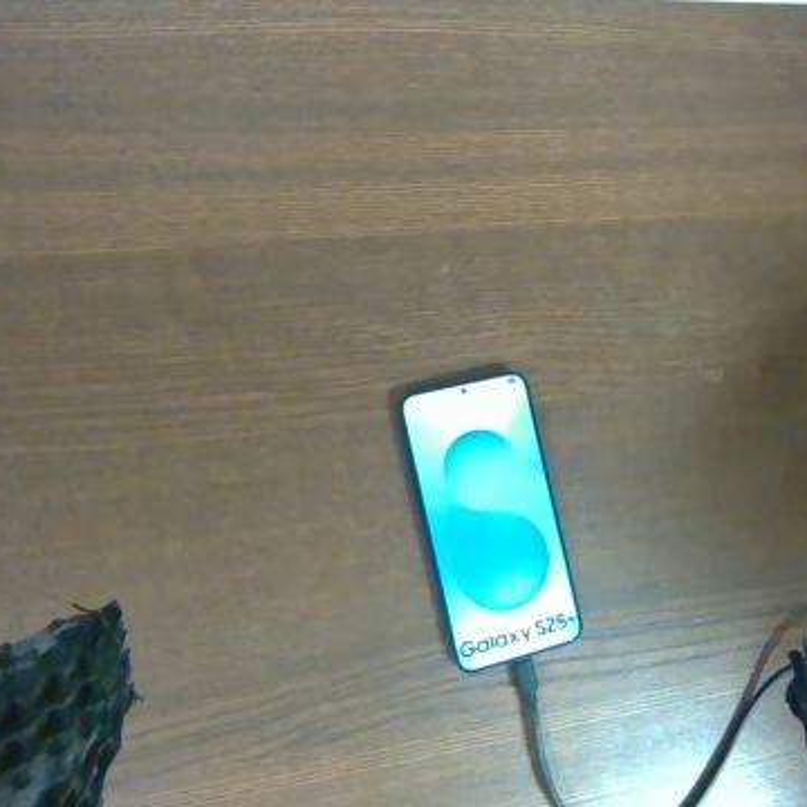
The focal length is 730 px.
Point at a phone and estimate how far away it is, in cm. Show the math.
Pixel: (471, 433)
Opposite edges: (460, 384), (522, 655)
Size in pixels = sqrt((522 - 460)^2 + (655 - 384)^2) = 278 px
Physical size: about 15.6 cm
Distance = focal length * physical size / size in pixels = 730 * 15.6 / 278 = 41.0 cm
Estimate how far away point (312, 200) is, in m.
0.415
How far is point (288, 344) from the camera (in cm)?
40.4
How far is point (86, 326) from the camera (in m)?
0.381
